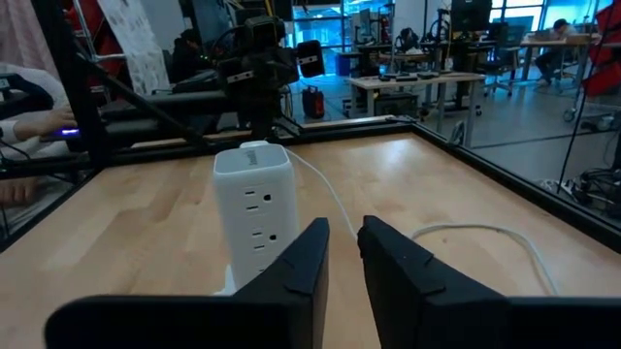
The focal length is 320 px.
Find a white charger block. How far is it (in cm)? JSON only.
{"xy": [253, 168], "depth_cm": 23.6}
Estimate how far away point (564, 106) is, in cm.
439.0
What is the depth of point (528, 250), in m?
0.346
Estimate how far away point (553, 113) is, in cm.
409.6
